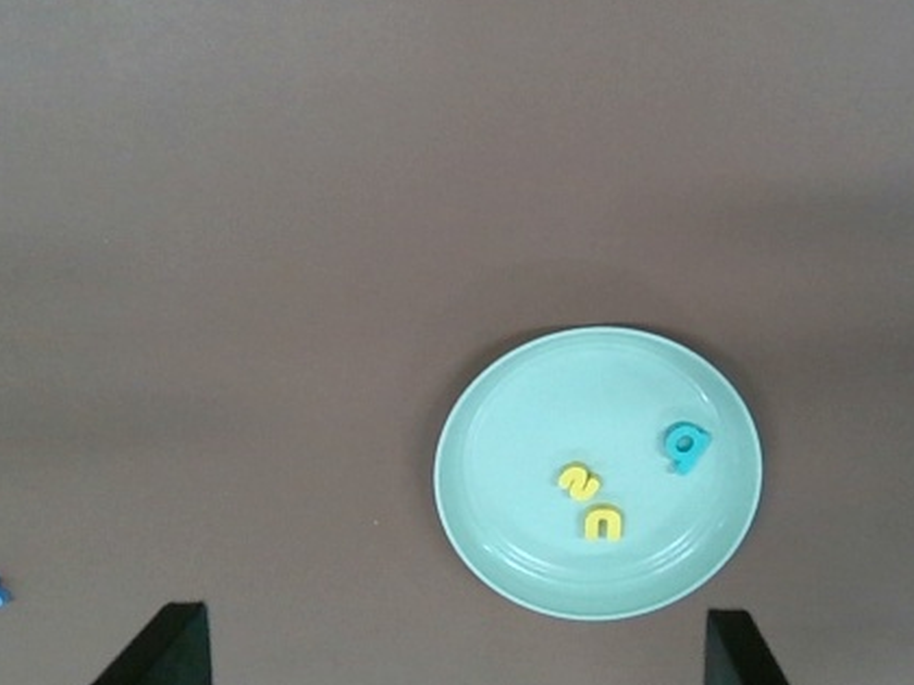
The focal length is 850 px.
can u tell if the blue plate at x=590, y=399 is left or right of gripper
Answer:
right
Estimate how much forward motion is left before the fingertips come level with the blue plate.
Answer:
35.2 centimeters
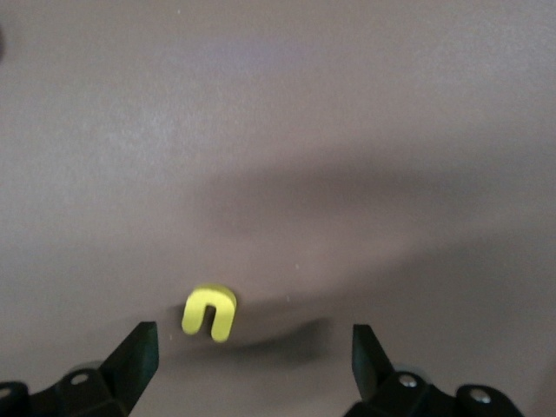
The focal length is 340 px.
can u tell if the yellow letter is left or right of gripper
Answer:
left
